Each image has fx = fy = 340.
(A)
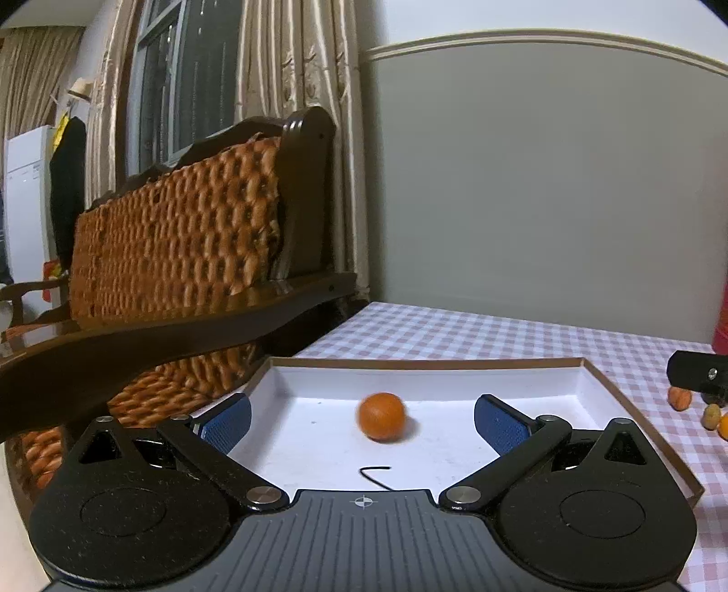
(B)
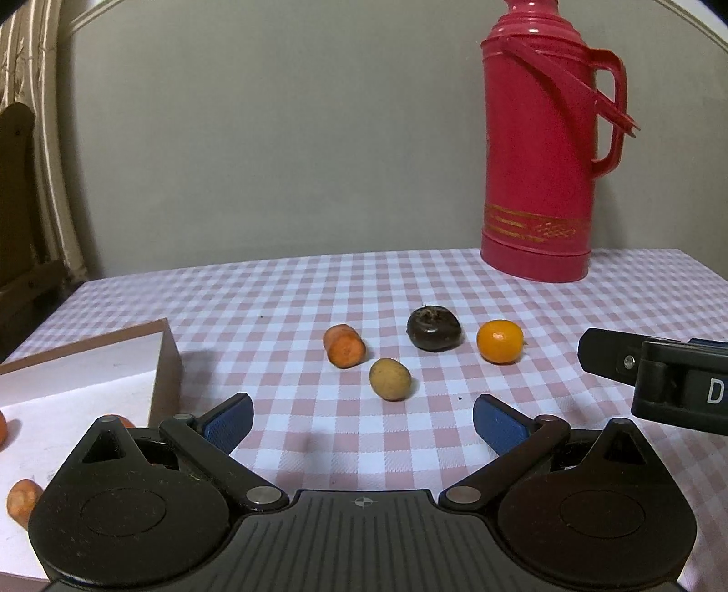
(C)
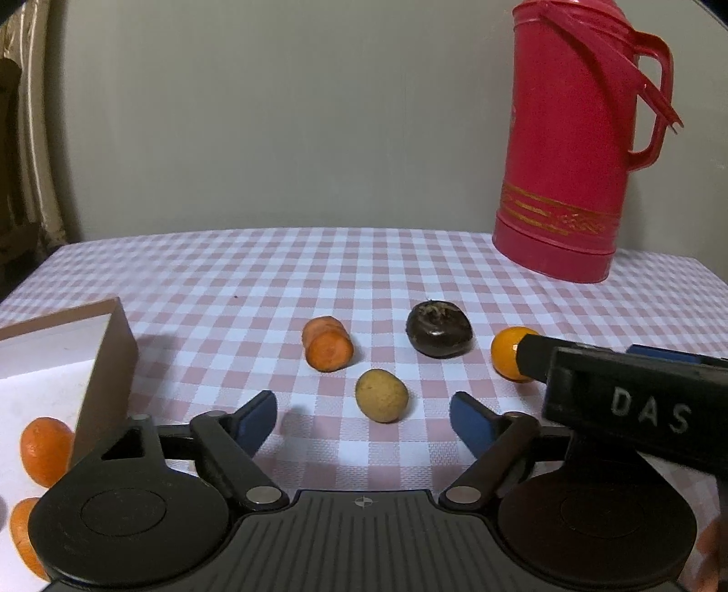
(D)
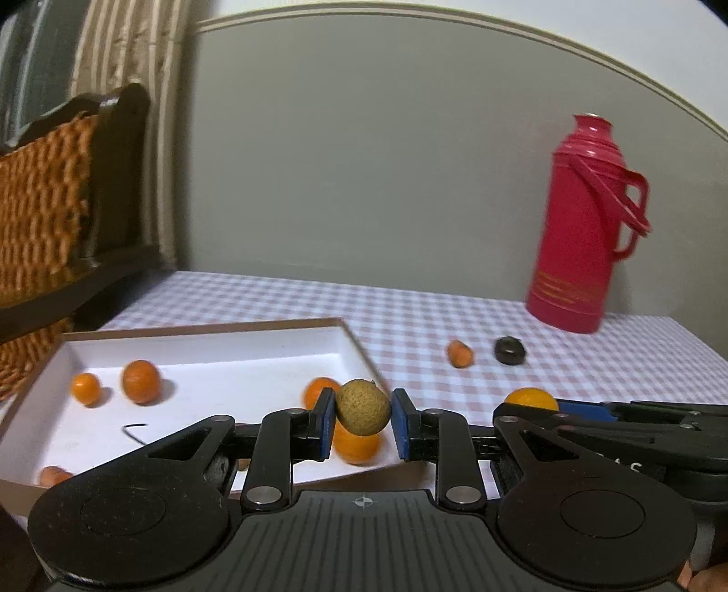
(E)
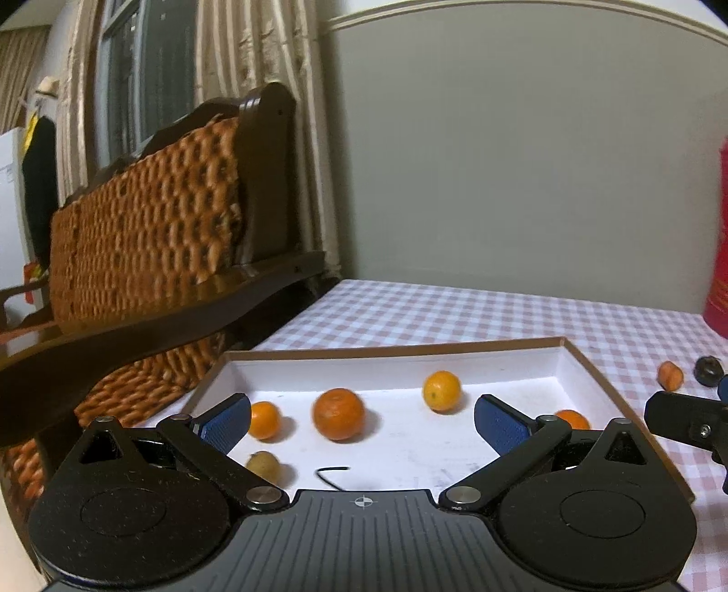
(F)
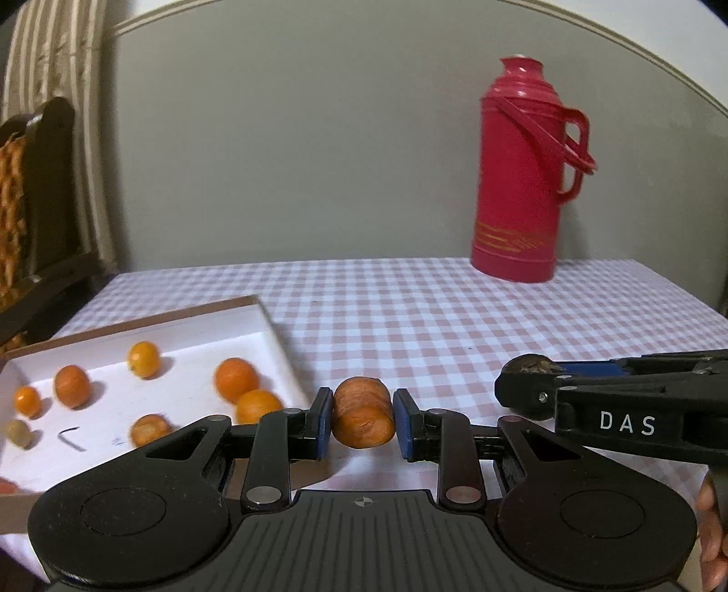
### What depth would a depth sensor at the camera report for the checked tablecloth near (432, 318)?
39.3 cm

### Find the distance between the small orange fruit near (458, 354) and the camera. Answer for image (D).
37.5 cm

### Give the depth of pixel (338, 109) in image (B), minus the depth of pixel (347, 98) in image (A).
-17.7 cm

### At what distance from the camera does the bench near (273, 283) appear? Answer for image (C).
29.3 cm

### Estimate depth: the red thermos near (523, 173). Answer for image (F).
42.6 cm

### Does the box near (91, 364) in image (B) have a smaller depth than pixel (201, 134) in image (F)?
yes

